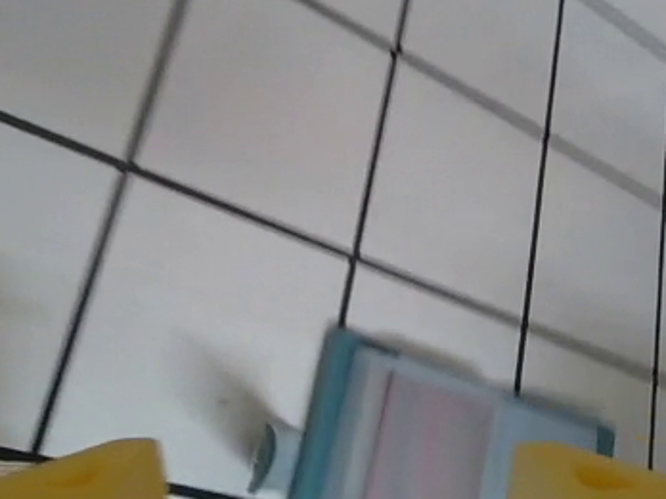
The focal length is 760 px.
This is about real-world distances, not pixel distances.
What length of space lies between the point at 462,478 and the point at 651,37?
11.80 inches

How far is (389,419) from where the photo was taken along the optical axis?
0.981ft

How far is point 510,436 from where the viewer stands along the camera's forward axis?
335mm

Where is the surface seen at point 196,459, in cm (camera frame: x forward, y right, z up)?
(26.3, -4.7, -7.2)

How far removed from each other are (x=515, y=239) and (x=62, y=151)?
0.213 meters

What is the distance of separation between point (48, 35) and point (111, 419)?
13.2 centimetres

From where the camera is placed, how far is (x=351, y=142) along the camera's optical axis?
31.9 cm

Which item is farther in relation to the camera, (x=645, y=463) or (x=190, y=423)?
(x=645, y=463)

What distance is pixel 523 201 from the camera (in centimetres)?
37.2

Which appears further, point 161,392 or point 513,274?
point 513,274

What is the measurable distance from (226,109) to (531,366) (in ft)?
0.606

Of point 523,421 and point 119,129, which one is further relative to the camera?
point 523,421

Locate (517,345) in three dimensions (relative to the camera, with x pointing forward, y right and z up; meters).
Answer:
(0.355, 0.086, -0.044)

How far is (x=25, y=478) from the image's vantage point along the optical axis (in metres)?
0.080

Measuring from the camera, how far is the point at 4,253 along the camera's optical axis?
9.38 inches

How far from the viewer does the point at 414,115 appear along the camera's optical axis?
340 mm

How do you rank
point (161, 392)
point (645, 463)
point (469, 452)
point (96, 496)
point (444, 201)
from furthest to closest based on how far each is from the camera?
1. point (645, 463)
2. point (444, 201)
3. point (469, 452)
4. point (161, 392)
5. point (96, 496)

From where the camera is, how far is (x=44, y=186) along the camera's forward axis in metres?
0.247

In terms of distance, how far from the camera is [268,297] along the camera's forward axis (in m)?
0.287

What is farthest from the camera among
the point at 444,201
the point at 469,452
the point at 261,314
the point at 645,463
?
the point at 645,463

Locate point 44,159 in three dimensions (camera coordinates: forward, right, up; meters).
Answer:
(0.249, -0.096, 0.030)

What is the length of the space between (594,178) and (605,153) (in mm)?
19
